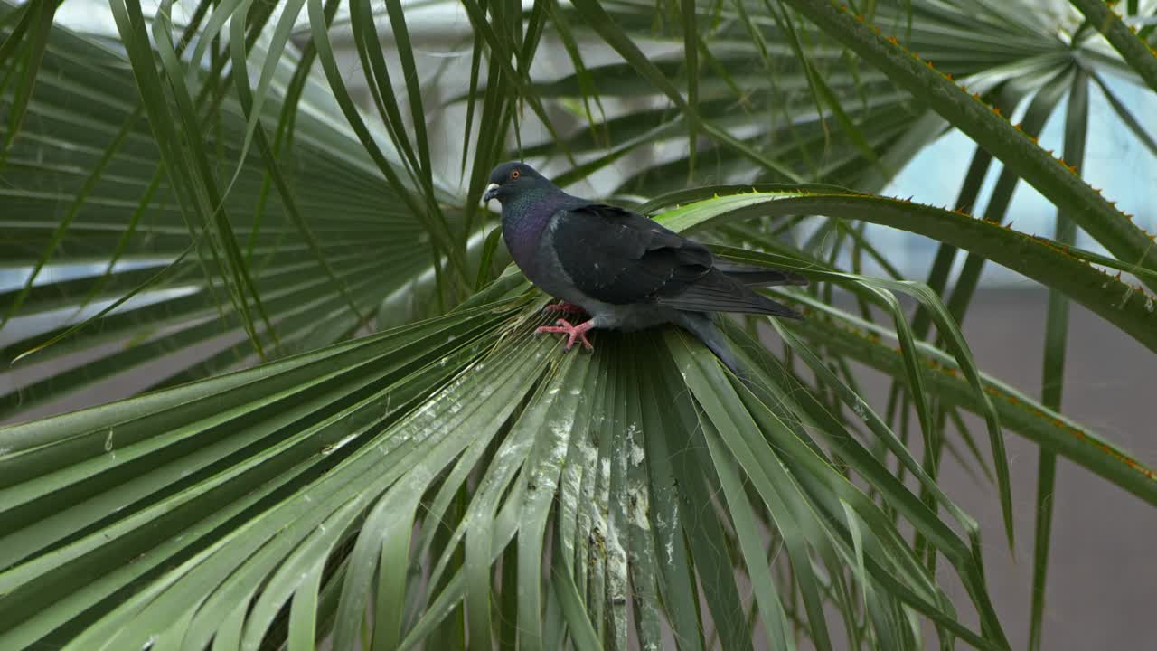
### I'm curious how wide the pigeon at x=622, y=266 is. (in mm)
About 129 millimetres.

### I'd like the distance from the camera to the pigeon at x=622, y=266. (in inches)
Roughly 50.2 inches from the viewpoint.

